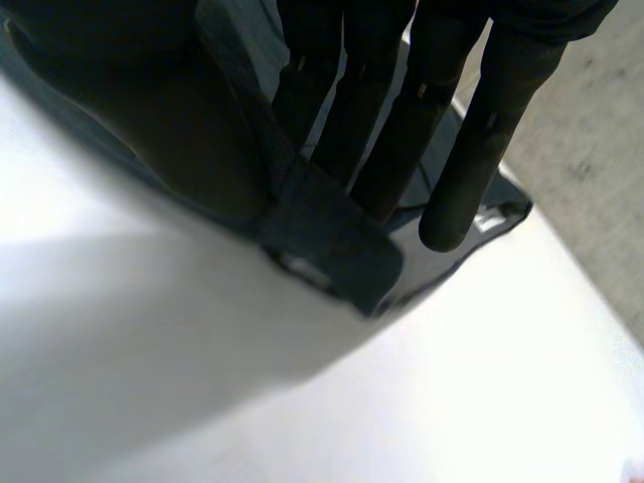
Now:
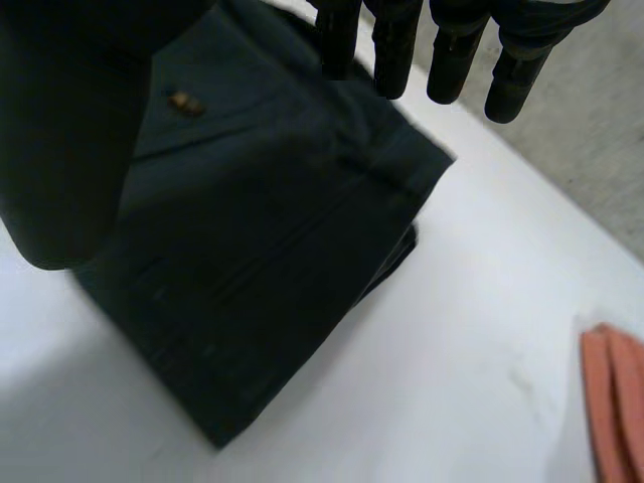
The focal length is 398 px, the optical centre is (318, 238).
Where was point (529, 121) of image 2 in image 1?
[604, 244]
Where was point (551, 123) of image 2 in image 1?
[628, 252]
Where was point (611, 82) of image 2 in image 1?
out of view
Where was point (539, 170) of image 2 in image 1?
[603, 295]
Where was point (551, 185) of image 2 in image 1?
[613, 314]
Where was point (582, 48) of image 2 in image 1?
out of view
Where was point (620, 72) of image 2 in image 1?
out of view
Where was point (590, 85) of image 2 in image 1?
out of view
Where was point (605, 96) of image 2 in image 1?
out of view
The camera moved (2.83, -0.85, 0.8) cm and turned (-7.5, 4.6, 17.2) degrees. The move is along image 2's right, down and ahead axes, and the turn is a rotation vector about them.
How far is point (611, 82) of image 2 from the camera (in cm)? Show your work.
Same point in image 1: out of view, so can't triangulate
Estimated depth ≈ 46.3 cm
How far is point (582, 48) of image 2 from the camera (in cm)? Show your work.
Same point in image 1: out of view, so can't triangulate
Estimated depth ≈ 46.6 cm
